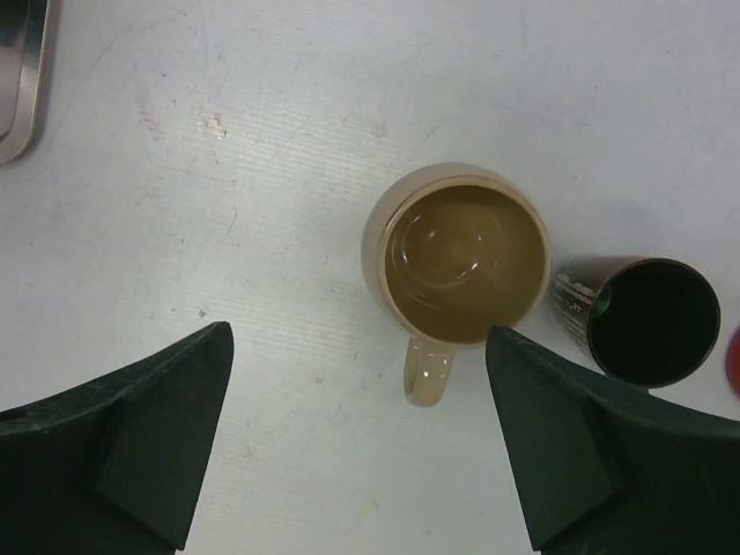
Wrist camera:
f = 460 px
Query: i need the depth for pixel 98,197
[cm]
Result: The depth is 29.9 centimetres.
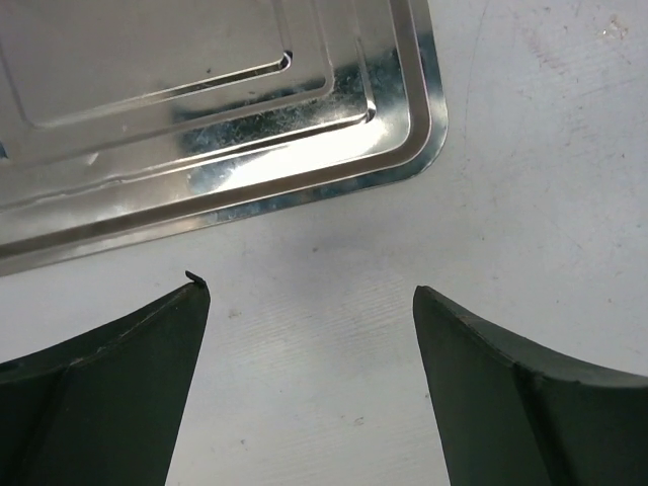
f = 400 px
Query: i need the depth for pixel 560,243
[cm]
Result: The depth is 26.9 centimetres.
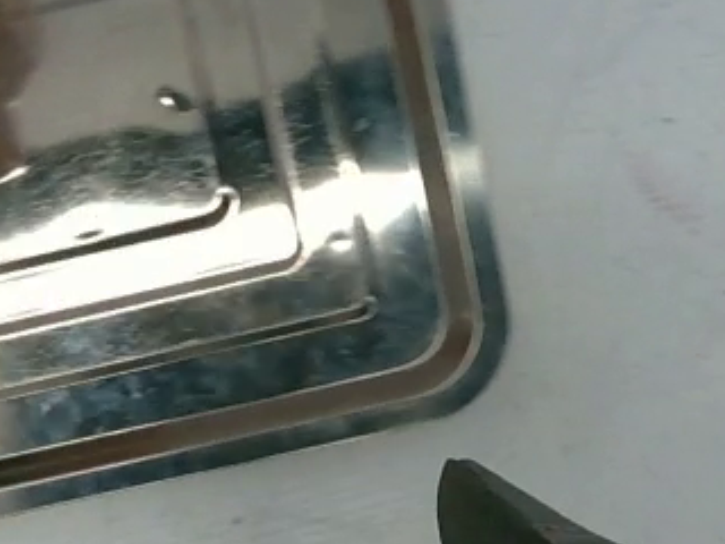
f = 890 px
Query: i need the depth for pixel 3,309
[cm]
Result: The depth is 31.0 centimetres.
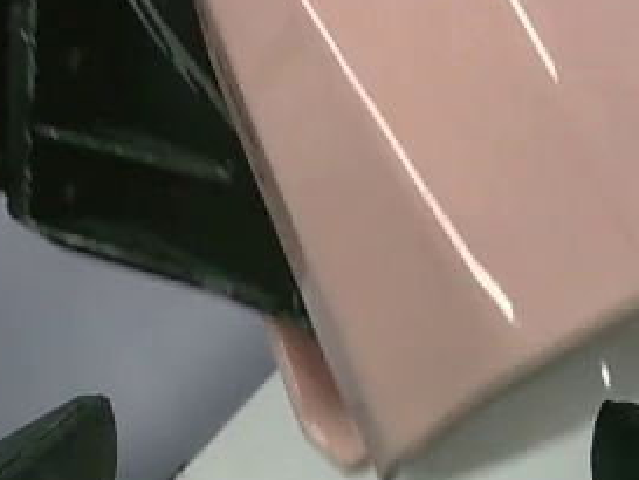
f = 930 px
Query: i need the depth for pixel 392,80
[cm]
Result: The depth is 11.6 centimetres.
